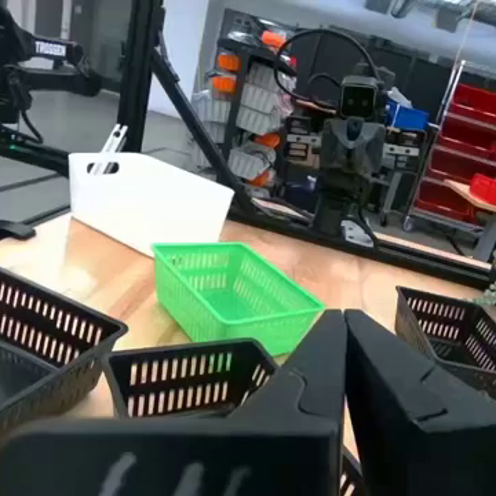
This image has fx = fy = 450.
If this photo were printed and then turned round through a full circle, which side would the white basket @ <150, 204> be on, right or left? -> left
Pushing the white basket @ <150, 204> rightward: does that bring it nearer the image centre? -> yes
